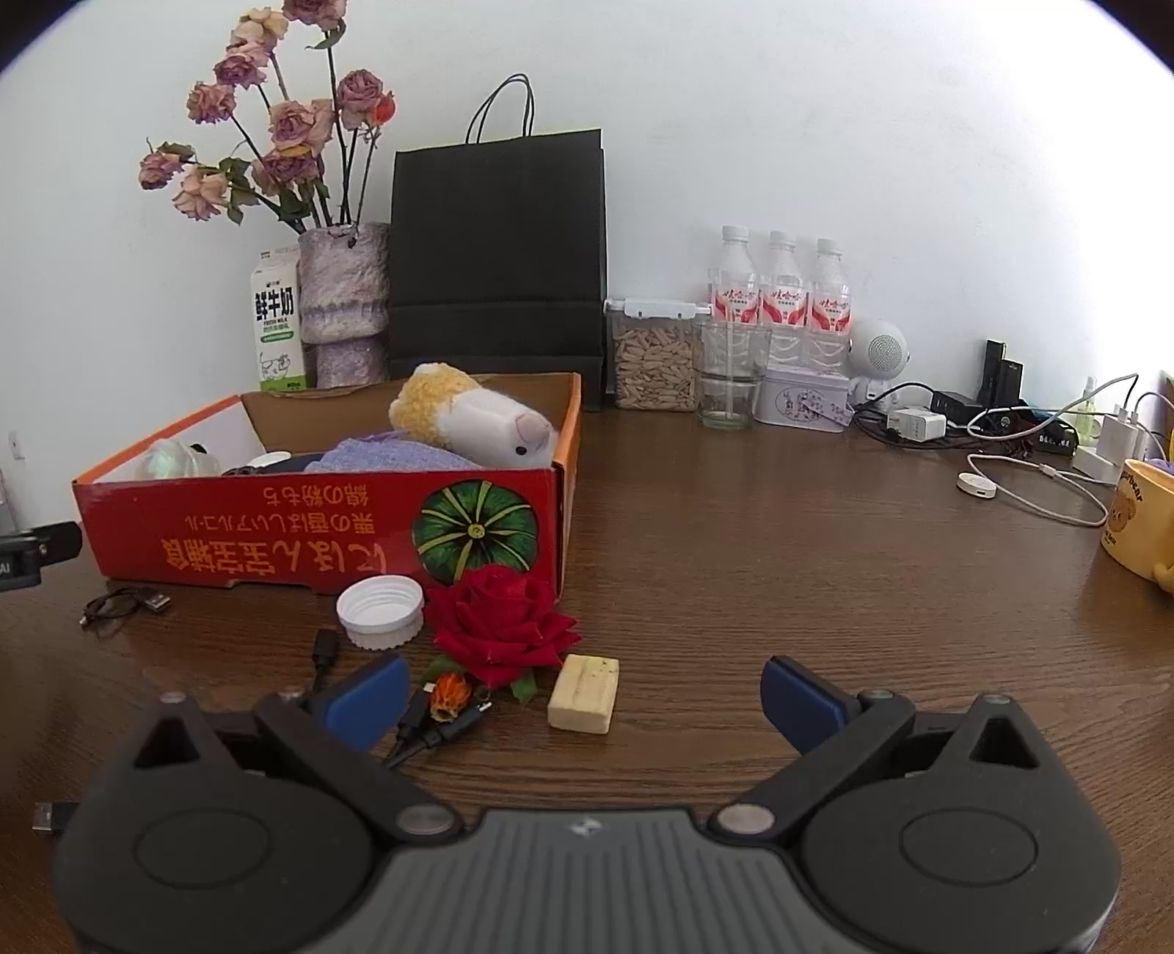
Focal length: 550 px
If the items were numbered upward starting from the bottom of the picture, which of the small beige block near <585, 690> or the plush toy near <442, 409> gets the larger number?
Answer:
The plush toy.
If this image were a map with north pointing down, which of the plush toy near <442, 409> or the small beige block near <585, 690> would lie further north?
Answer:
The small beige block.
